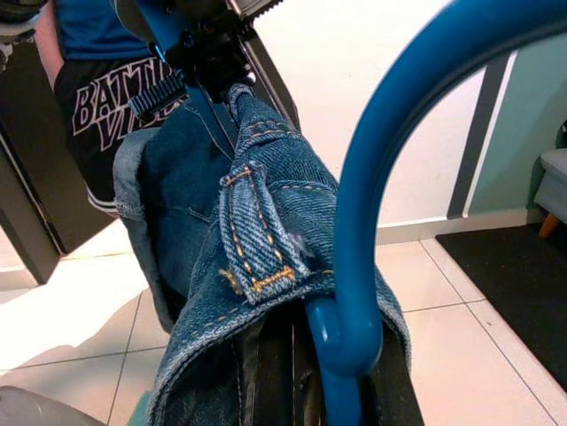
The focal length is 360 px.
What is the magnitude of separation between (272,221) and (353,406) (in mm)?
41

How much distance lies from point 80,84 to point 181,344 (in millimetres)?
908

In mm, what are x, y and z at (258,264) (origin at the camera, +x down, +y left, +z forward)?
(12, 5, 74)

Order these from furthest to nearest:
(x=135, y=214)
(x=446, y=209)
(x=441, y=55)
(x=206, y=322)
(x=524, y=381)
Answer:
1. (x=446, y=209)
2. (x=524, y=381)
3. (x=135, y=214)
4. (x=206, y=322)
5. (x=441, y=55)

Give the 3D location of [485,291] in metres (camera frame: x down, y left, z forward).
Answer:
(0.280, -0.678, 1.199)

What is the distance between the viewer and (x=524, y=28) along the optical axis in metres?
0.052

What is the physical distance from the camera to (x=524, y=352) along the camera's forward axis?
1016mm

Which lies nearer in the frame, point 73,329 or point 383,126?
point 383,126

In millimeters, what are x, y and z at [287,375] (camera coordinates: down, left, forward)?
(30, -1, 65)

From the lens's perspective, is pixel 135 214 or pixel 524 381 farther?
pixel 524 381

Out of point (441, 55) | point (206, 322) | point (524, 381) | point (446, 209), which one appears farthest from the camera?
point (446, 209)

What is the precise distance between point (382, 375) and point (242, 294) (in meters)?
0.031

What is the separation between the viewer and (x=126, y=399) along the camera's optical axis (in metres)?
0.959

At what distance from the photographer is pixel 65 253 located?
141.3cm

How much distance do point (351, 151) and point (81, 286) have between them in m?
1.493

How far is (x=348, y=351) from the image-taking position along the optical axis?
6.3 centimetres

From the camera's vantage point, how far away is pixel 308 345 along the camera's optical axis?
2.72 inches

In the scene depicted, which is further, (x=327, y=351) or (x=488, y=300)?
(x=488, y=300)

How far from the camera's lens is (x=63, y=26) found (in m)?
0.784

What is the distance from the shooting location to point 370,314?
6.3cm

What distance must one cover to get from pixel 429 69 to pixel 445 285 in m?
1.331

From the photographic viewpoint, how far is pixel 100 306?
1234mm

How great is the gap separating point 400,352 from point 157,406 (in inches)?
2.17
